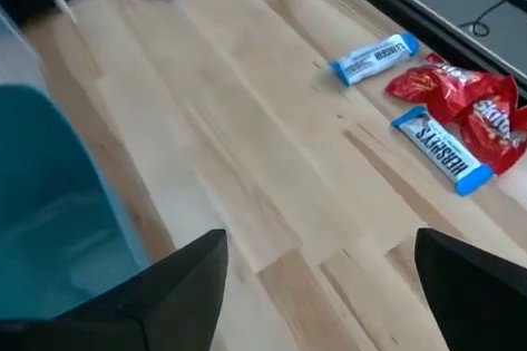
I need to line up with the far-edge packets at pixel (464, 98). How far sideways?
Right 14.1 centimeters

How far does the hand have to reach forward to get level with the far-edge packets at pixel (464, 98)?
About 23.0 centimeters

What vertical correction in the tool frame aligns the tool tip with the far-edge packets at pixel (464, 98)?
Up 1.3 centimeters

